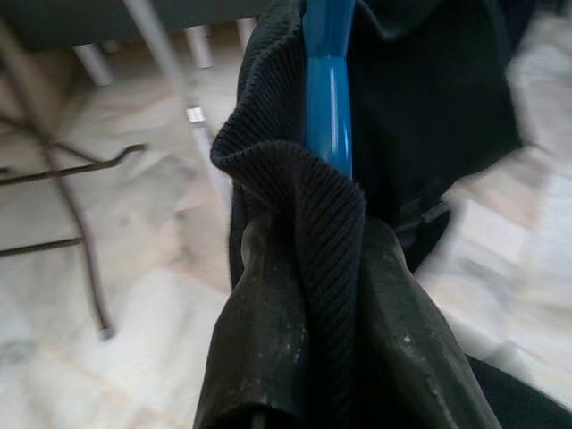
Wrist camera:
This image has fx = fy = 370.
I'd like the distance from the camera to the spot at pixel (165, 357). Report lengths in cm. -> It's 81.2 cm away.
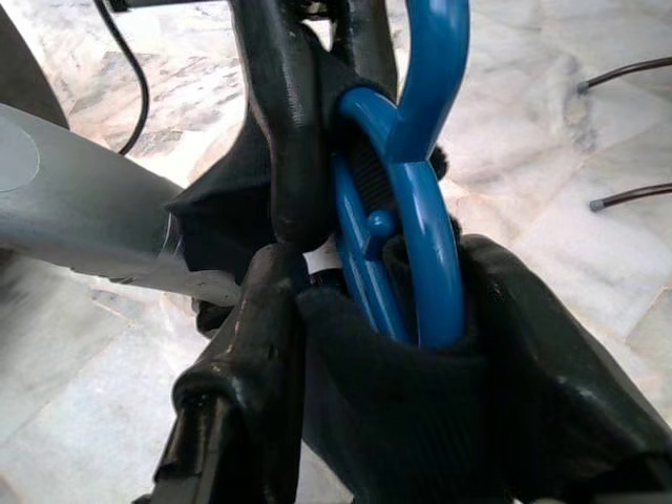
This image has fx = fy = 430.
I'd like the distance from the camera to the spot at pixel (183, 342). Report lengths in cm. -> It's 85.4 cm away.
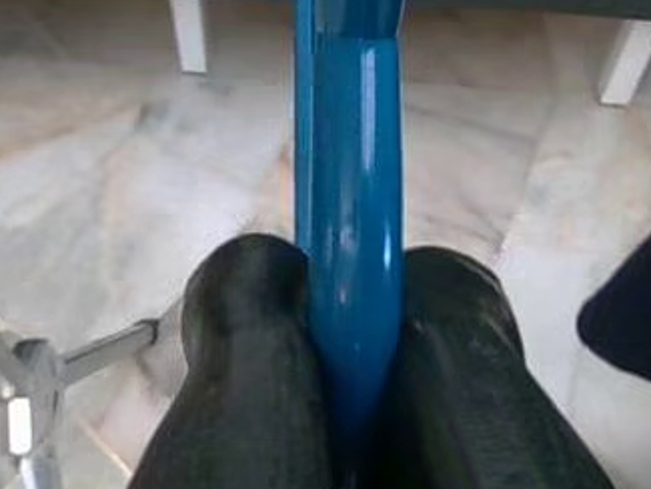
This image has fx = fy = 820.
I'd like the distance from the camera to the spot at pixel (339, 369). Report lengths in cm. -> It's 7.4 cm away.
